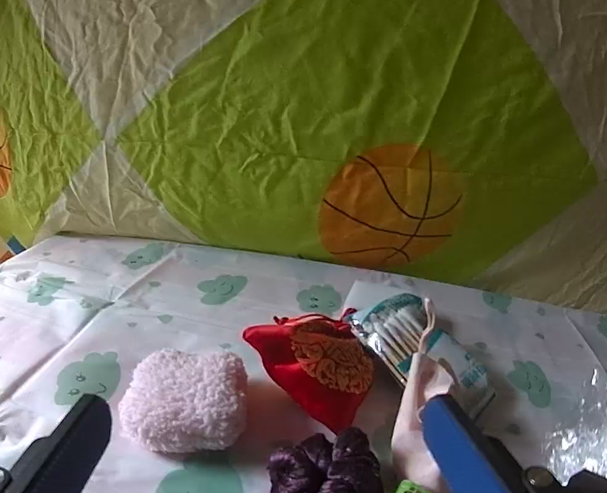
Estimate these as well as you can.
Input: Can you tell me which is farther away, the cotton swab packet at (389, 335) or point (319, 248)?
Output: Between the cotton swab packet at (389, 335) and point (319, 248), the object deeper in the scene is point (319, 248).
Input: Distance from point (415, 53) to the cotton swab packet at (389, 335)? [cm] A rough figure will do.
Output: The segment joining the cotton swab packet at (389, 335) and point (415, 53) has a length of 25 cm.
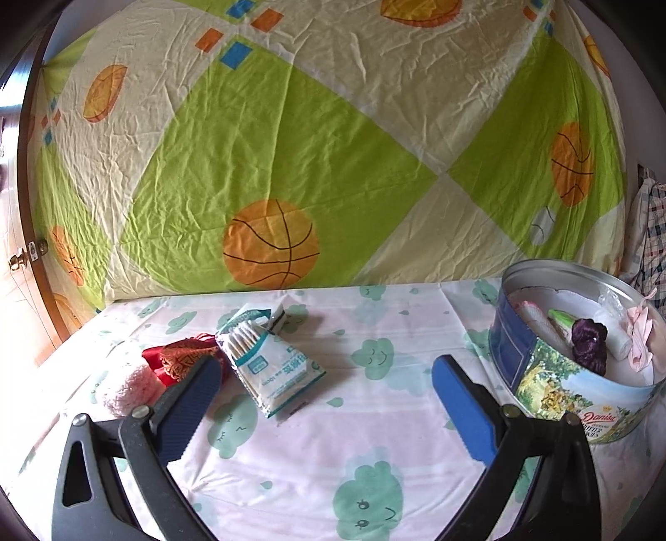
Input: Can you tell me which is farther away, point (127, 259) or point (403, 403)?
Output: Between point (127, 259) and point (403, 403), the object deeper in the scene is point (127, 259).
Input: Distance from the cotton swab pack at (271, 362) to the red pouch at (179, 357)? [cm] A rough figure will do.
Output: The segment joining the red pouch at (179, 357) and the cotton swab pack at (271, 362) has a length of 9 cm.
